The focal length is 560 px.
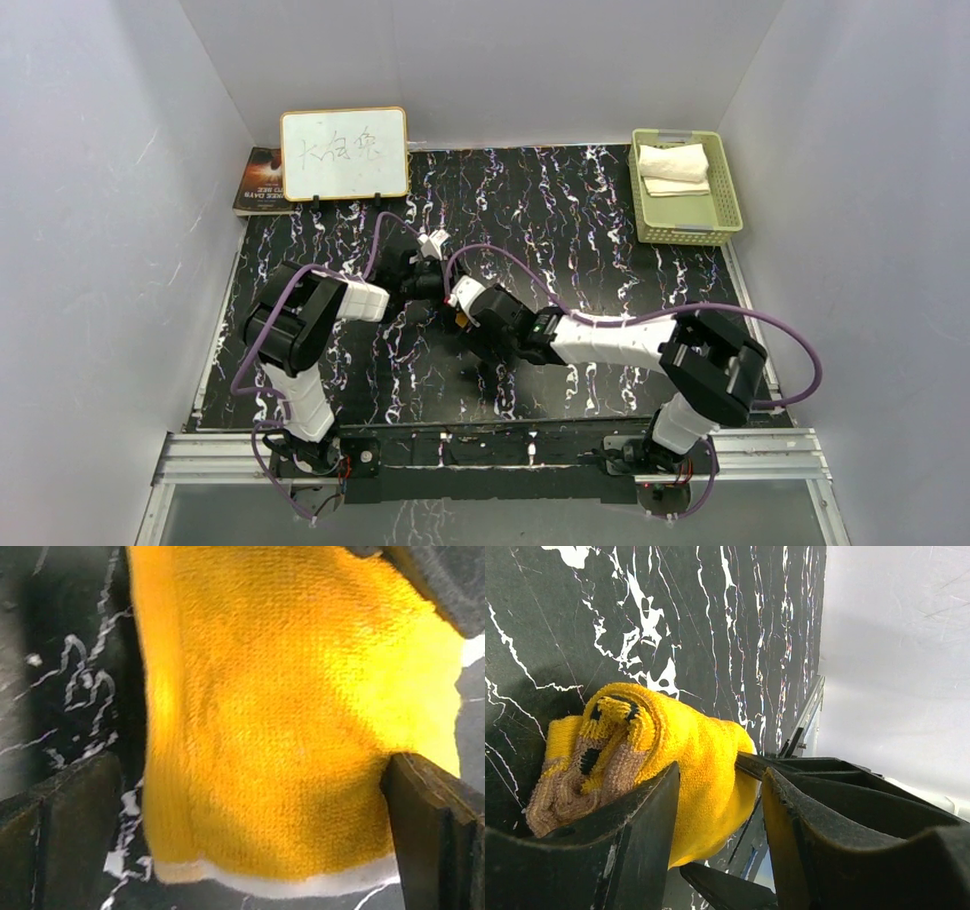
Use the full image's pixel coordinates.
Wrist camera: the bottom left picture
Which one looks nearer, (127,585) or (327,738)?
(327,738)

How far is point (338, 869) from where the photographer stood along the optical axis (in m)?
0.138

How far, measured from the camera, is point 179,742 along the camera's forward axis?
0.443ft

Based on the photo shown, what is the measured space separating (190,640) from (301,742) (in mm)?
35

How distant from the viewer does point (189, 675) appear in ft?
0.430

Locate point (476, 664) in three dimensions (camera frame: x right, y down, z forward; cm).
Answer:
(8.1, -2.2, 18.6)

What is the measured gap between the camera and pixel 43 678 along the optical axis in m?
0.162

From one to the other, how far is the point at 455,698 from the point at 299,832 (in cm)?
5.4

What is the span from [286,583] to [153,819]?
0.066 meters

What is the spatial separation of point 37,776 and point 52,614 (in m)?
0.048

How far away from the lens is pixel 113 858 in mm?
181

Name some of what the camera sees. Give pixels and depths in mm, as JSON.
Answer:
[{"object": "yellow towel", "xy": [278, 669], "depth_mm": 125}]

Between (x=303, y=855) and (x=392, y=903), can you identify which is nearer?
(x=303, y=855)

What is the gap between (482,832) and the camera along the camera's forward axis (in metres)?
0.086

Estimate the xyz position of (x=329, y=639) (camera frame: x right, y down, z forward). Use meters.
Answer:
(0.020, -0.020, 0.124)

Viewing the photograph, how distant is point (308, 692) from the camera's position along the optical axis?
0.127 m

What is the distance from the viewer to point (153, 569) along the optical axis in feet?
0.431

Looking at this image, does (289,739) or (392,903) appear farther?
(392,903)
